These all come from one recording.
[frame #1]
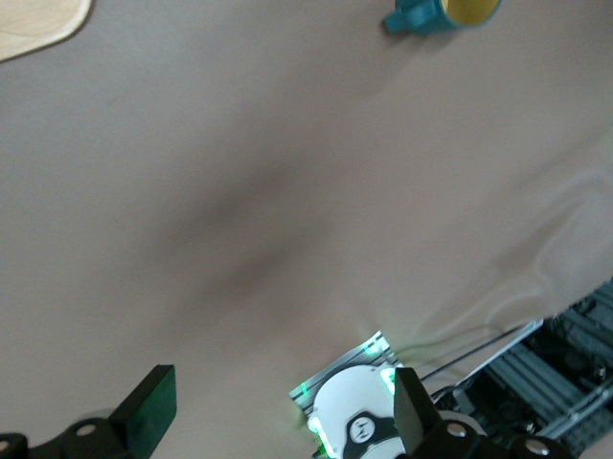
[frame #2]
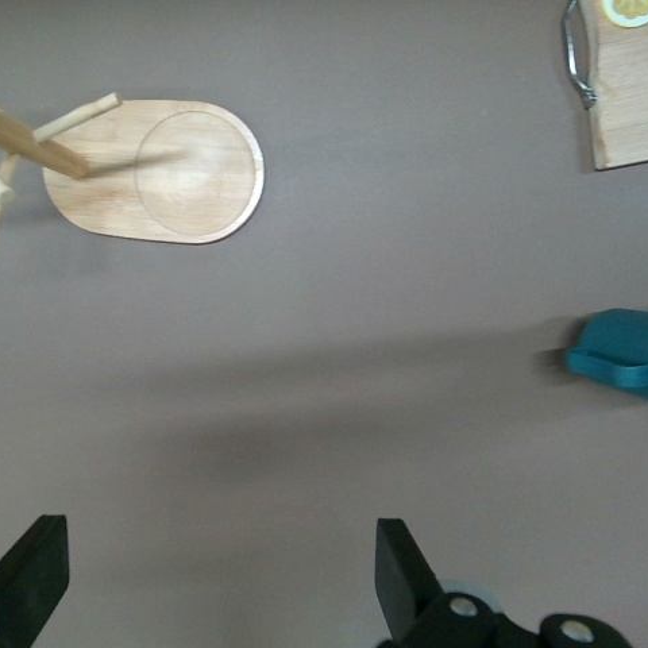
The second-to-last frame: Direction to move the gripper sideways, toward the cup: right.
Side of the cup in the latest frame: right.
